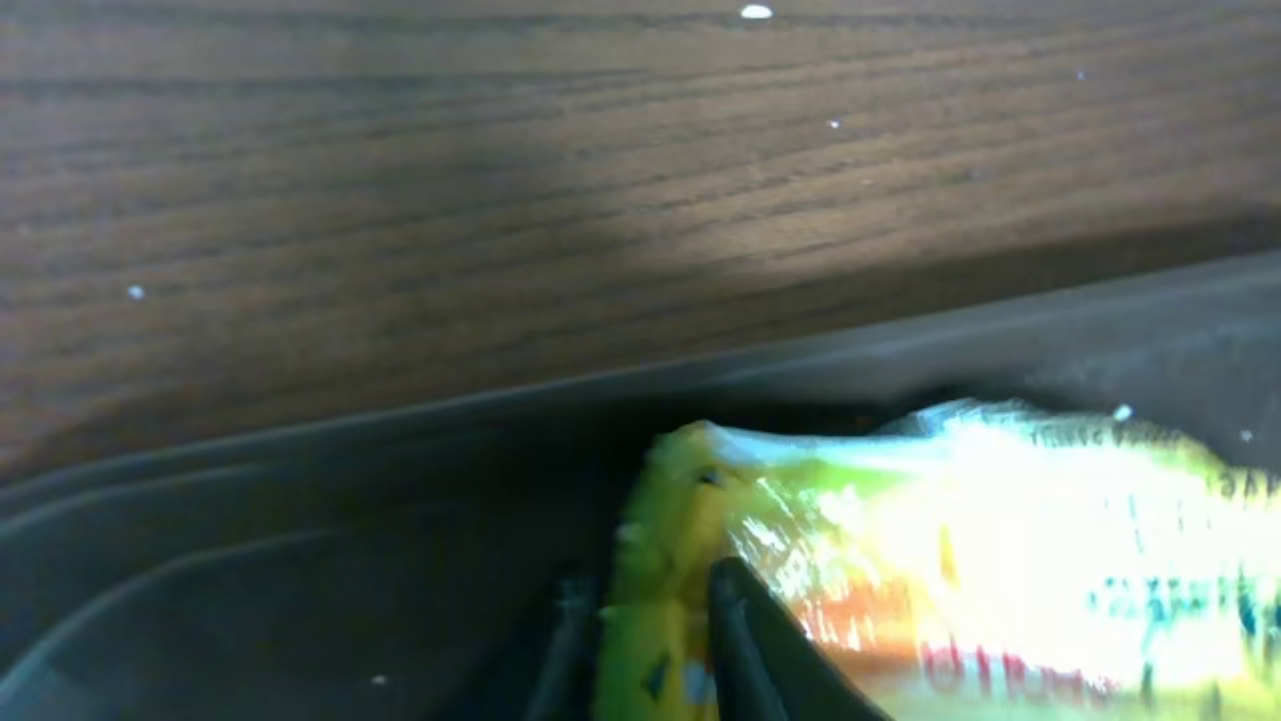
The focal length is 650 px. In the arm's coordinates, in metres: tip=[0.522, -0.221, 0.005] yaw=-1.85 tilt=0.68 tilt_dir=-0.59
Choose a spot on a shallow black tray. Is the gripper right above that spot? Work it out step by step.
Shallow black tray: pixel (283, 573)
Spot straight below the gripper: (639, 591)
Gap right in the picture ≈ -0.050 m
Gap up in the picture ≈ 0.002 m
Picture right, in the arm's axes = (cos(yaw), sin(yaw)) = (cos(-1.85), sin(-1.85)) = (-0.276, -0.961)
Picture up, in the arm's axes = (-sin(yaw), cos(yaw)) = (0.961, -0.276)
Move = gap right * picture right + gap up * picture up = -0.050 * (-0.276, -0.961) + 0.002 * (0.961, -0.276) = (0.016, 0.047) m
Target = tip + move = (0.522, -0.221) + (0.016, 0.047) = (0.538, -0.174) m
Distance to move = sqrt(0.016^2 + 0.047^2) = 0.050 m
Lined up (within 0.02 m)? 0.050 >= 0.02, so no
